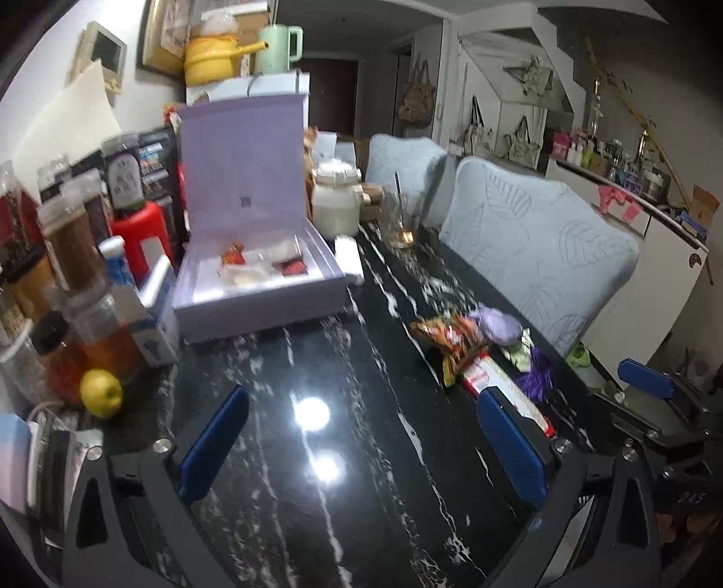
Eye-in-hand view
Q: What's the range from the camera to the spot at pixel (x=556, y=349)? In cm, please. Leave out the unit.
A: 34.0
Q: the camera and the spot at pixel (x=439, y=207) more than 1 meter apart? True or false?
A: False
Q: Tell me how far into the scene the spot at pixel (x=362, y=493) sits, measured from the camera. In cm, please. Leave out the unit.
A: 19.2
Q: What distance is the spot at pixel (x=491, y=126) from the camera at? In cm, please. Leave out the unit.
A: 177.2
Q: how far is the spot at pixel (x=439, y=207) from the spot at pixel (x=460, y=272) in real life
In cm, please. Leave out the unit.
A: 29.5
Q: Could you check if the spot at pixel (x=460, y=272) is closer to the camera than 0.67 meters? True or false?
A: True
